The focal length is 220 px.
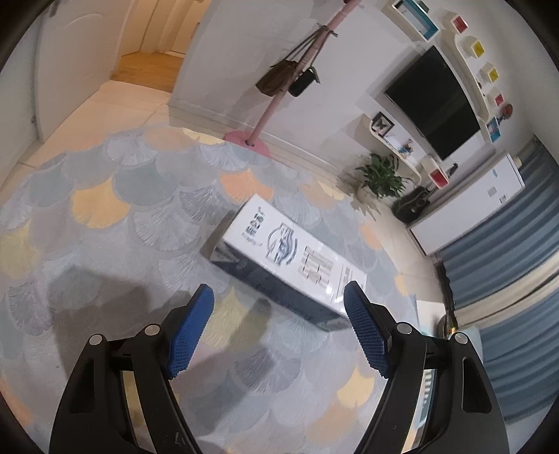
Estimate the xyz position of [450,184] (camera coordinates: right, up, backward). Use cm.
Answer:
(206.9, 55.8, -194.7)

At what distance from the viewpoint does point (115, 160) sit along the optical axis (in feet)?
0.501

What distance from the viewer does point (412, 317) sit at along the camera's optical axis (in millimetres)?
268

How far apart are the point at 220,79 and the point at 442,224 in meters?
2.656

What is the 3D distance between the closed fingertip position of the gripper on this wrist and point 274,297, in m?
0.040

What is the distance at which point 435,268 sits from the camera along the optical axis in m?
2.355

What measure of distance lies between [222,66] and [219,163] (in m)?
1.371

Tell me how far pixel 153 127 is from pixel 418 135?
2.070 metres

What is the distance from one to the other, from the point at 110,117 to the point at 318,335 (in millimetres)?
1663

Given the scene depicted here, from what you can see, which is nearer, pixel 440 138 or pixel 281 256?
pixel 281 256

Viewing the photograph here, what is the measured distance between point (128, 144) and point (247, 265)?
0.578ft

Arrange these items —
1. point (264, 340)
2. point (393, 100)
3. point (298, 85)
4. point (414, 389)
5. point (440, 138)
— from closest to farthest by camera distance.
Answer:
point (414, 389), point (264, 340), point (298, 85), point (393, 100), point (440, 138)

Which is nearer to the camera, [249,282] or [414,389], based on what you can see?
[414,389]

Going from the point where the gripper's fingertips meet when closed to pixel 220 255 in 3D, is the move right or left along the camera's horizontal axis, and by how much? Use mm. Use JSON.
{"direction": "left", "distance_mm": 43}

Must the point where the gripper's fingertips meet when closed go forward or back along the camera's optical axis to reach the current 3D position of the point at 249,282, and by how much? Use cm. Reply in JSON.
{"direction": "forward", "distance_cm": 3.4}

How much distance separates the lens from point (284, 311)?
0.176m

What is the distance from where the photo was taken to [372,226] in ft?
6.097

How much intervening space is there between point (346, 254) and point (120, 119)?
1.570m

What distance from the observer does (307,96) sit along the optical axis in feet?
4.296

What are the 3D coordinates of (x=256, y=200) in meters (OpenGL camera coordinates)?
(-0.019, 0.025, -0.172)

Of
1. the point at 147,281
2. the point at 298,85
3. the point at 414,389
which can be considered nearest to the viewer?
the point at 414,389

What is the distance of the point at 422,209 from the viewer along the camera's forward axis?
220.9 cm

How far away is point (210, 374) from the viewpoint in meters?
0.121

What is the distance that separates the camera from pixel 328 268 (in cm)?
16.5

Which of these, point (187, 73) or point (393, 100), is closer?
point (187, 73)

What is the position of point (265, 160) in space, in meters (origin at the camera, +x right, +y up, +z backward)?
(-0.017, 0.089, -0.263)

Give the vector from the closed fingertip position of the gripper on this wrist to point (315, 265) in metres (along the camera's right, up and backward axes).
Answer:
(0.028, 0.009, -0.030)
